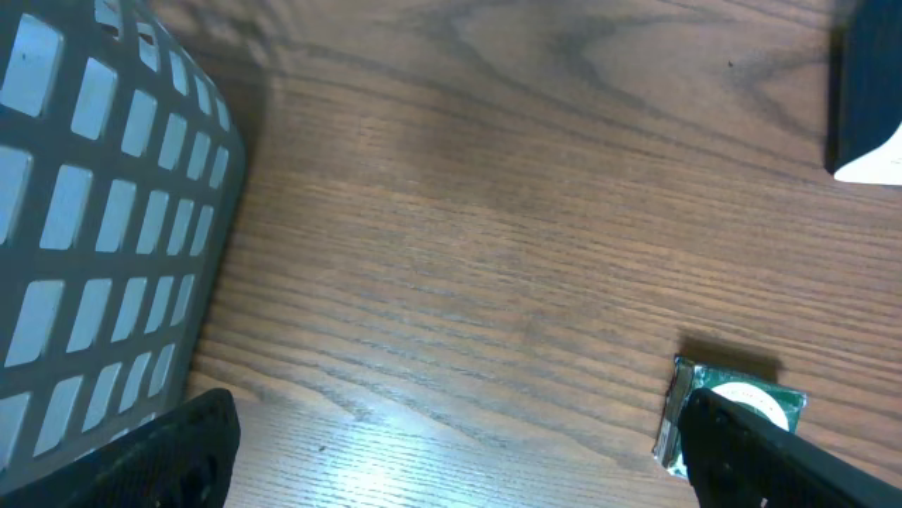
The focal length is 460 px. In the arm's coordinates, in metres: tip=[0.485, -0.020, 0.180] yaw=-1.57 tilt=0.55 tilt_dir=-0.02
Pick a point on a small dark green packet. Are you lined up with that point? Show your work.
Small dark green packet: at (775, 401)
Going straight down, the gripper lands at: (450, 337)
Error right in the image ≈ 0.178 m
Error up in the image ≈ -0.030 m
Image right, in the arm's axes = (cos(yaw), sin(yaw)) = (cos(-1.57), sin(-1.57)) = (0.001, -1.000)
Image up, in the arm's axes = (-sin(yaw), cos(yaw)) = (1.000, 0.001)
Move = error right × image right + error up × image up = 0.178 × (0.001, -1.000) + (-0.030) × (1.000, 0.001) = (-0.030, -0.178) m
Goal = tip + move = (0.485, -0.020) + (-0.030, -0.178) = (0.455, -0.198) m
Distance to move = √((-0.030)² + (-0.178)²) = 0.181 m
Lined up (within 0.02 m)? 0.181 ≥ 0.02, so no
